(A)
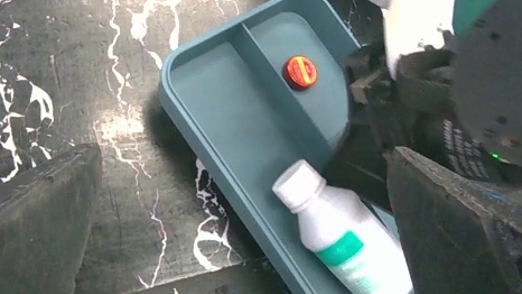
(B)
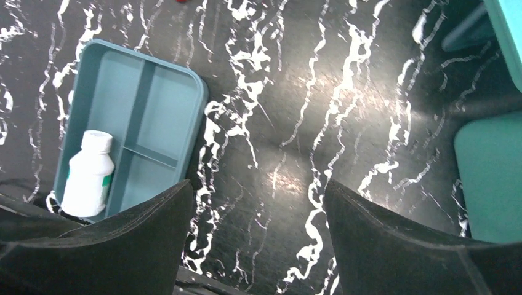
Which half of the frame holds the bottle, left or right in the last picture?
Left.
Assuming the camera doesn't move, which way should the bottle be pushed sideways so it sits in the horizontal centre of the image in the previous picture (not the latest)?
Left.
